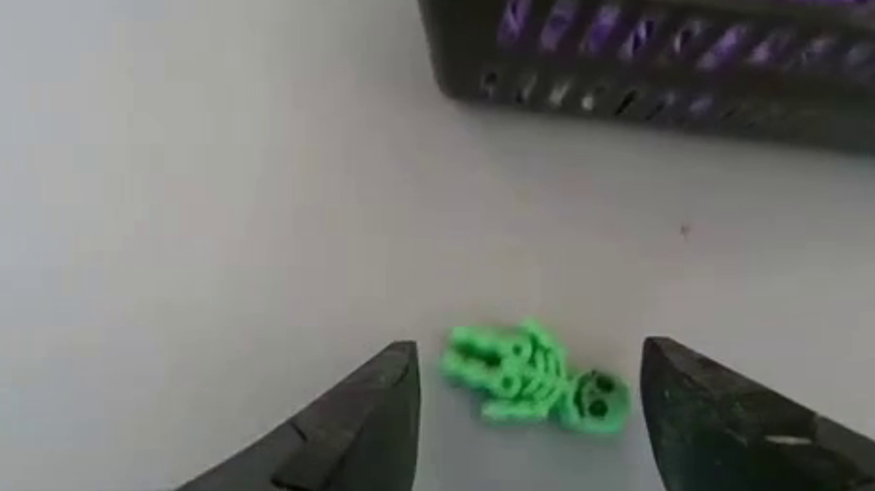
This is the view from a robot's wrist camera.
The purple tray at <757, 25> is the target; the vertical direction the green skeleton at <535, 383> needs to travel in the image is up.
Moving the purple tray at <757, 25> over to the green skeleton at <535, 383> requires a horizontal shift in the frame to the left.
